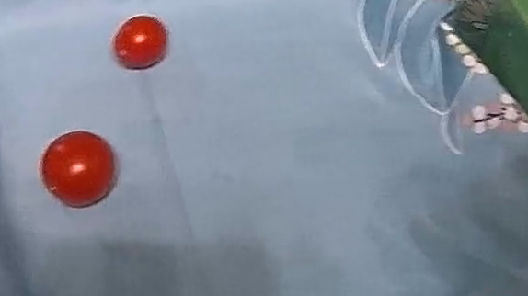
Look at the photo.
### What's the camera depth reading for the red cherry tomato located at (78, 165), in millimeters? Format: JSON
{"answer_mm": 222}

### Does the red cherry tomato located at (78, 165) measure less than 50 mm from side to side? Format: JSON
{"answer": true}

